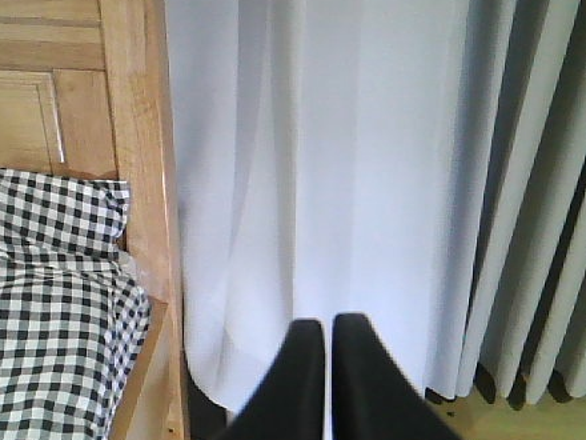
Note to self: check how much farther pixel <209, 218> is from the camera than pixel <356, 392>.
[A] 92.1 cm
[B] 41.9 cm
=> A
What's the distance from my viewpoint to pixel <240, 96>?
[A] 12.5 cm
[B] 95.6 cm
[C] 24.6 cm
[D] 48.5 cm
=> B
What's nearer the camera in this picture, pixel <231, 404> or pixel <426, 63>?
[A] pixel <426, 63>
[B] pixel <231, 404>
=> A
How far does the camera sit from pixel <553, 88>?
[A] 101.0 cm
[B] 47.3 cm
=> A
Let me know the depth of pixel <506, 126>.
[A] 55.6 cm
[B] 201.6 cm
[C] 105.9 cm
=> C
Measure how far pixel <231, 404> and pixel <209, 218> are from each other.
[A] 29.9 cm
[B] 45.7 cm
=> A
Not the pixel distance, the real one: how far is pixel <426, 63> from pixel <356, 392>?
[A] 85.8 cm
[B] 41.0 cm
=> A
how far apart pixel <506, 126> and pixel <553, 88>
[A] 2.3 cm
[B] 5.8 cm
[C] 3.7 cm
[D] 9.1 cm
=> D
